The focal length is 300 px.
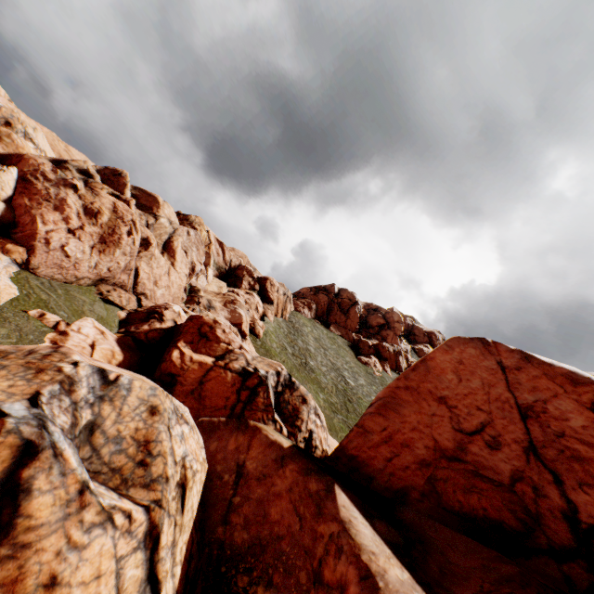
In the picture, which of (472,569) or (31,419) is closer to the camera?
(31,419)

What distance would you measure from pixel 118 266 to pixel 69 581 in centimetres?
1626

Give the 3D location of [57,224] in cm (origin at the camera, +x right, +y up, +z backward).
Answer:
(-1284, 390, -1590)

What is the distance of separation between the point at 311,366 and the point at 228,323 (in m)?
17.0

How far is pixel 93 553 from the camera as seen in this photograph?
5.61m

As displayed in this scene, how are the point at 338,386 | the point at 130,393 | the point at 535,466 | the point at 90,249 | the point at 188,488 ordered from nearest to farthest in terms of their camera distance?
the point at 130,393
the point at 188,488
the point at 535,466
the point at 90,249
the point at 338,386

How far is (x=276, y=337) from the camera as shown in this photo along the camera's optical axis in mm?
41375

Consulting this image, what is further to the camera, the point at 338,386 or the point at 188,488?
the point at 338,386

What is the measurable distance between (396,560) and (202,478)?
6.49 m

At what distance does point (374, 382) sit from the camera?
5225 cm

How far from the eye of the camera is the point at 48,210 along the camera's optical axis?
1606 cm

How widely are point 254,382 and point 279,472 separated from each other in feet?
18.0

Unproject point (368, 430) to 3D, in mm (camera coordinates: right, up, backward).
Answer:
(3862, -7245, -16156)

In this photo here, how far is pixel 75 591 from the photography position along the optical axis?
17.1 ft

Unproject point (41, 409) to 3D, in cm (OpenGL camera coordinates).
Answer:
(-517, -228, -600)

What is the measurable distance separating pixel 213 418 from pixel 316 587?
7083 millimetres

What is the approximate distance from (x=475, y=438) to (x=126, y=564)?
1606 cm

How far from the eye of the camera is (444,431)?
16.0m

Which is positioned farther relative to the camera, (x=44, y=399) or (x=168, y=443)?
(x=168, y=443)

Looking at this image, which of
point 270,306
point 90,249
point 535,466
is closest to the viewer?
point 535,466

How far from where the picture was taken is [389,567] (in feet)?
26.8

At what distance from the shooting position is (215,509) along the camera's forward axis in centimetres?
1055

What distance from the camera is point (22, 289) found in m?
13.6
